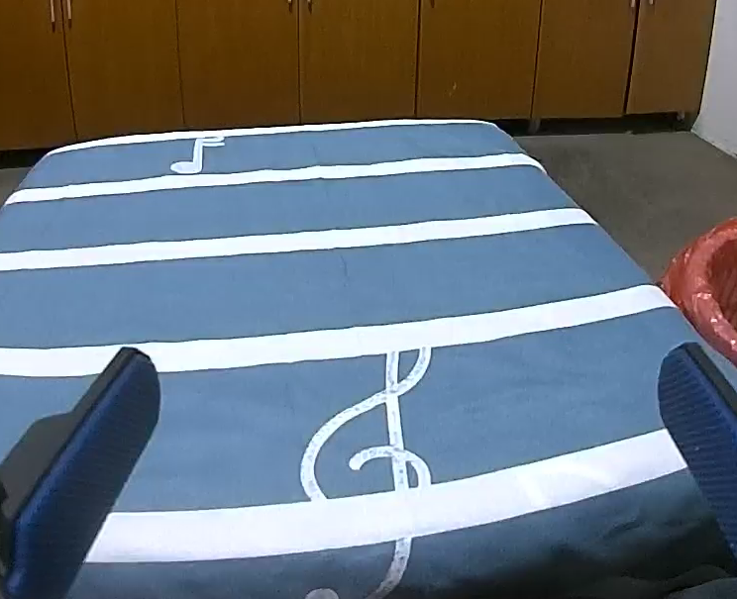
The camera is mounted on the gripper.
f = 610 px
> Is the spot at (408,19) less than 400 cm away from where the picture was taken? Format: JSON
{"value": true}
> I'd like to know which is nearer the camera: the spot at (356,0) or the spot at (283,509). Format: JSON
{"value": "spot at (283,509)"}
> What's the range from the camera to the spot at (117,120) in cm? Format: JSON
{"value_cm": 178}
> I'd like to know the distance between the spot at (611,116) and the spot at (408,19). Report lengths in cm. Format: JSON
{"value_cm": 86}
> dist the spot at (117,120) to the spot at (167,492) in cm? Format: JSON
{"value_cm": 179}
> nearer the camera? the spot at (261,477) or the spot at (611,116)
Format: JSON
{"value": "spot at (261,477)"}
> distance the spot at (261,477) and the spot at (283,509)
Report lengths in cm. Format: JSON
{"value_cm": 2}
